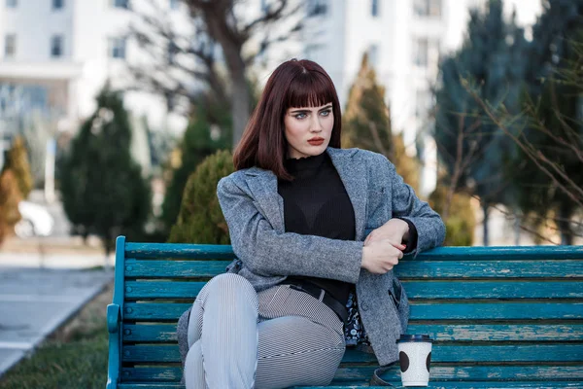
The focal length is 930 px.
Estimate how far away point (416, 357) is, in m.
2.91
